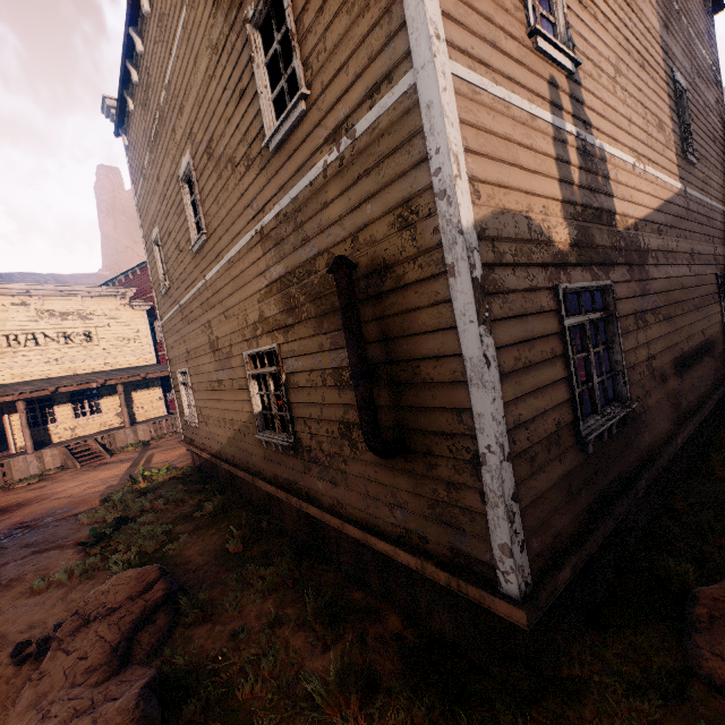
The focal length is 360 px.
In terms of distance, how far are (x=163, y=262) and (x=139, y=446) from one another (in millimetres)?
12126

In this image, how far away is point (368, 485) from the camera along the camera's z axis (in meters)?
4.07

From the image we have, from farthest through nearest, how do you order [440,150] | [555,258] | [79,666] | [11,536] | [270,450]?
[11,536] → [270,450] → [79,666] → [555,258] → [440,150]

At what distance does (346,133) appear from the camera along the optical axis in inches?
134

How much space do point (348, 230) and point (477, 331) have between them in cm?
175

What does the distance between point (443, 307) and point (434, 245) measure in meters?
0.48

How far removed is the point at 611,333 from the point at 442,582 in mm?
3384

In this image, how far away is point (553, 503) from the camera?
3131mm

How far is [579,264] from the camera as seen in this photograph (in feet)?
12.5

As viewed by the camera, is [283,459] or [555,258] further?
[283,459]

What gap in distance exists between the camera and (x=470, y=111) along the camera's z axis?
2797 mm

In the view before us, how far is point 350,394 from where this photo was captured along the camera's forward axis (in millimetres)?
4047

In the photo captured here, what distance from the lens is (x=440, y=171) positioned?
2.64 meters

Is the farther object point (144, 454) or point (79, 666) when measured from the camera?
point (144, 454)

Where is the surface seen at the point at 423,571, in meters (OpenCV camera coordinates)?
(0.57, 1.97, 3.41)

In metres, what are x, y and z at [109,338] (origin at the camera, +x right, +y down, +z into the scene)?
(-14.45, -1.39, 20.69)

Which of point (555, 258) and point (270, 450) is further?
point (270, 450)

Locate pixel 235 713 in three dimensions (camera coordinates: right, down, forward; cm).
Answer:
(-116, 320, 331)

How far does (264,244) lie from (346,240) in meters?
1.92

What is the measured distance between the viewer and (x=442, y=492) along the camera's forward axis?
318 centimetres

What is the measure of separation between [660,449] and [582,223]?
3287 mm

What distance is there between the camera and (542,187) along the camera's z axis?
135 inches

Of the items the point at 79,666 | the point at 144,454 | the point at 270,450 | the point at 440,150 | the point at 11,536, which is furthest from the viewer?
the point at 144,454
